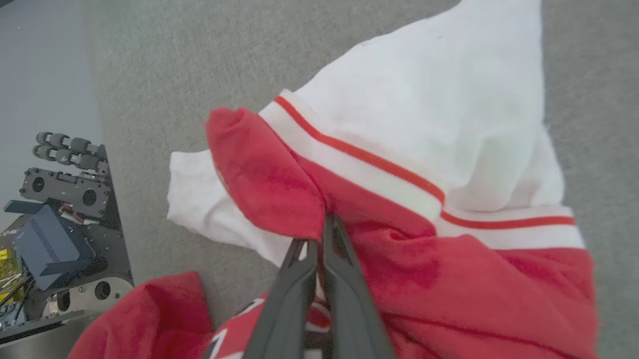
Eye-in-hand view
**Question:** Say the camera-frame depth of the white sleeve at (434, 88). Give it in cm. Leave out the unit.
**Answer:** 10.0

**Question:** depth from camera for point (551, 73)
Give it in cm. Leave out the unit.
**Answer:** 13.8

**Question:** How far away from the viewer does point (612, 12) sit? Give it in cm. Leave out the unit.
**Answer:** 14.2

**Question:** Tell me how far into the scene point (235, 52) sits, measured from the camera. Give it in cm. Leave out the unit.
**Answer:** 16.6

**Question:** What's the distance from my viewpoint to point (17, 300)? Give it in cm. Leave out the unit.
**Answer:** 36.3

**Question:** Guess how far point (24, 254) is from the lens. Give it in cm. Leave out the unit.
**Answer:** 35.8

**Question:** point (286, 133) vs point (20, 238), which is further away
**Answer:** point (20, 238)

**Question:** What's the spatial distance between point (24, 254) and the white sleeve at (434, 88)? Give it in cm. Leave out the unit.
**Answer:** 53.7

